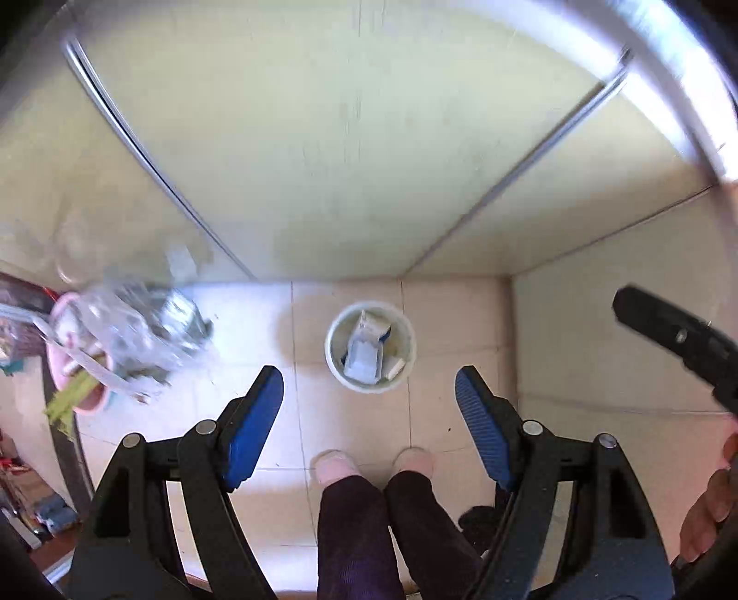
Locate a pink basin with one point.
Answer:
(65, 369)

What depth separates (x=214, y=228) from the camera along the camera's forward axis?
32.9 centimetres

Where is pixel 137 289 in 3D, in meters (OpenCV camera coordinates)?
(-0.492, -0.018, 0.451)

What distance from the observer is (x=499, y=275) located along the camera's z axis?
745mm

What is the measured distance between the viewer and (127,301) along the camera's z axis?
1.360ft

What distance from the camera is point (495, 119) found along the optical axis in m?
0.168

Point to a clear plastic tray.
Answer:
(365, 360)

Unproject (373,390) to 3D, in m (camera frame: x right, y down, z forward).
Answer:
(0.007, 0.181, 0.536)

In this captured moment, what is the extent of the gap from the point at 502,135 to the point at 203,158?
249mm

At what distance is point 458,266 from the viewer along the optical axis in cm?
63.0

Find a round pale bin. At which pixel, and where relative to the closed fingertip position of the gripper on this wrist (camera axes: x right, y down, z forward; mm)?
[406,365], offset (75, 102, 435)

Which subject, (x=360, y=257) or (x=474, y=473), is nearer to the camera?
(x=360, y=257)

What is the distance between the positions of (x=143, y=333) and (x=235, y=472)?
0.532m

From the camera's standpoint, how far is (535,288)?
0.622 m

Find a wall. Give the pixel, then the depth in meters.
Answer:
(600, 333), 0.413 meters

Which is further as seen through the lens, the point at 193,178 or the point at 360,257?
the point at 360,257

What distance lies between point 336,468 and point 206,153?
67.1 cm

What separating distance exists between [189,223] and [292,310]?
39.5cm

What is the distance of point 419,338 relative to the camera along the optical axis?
0.711 meters

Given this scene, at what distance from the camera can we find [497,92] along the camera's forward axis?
0.139 metres
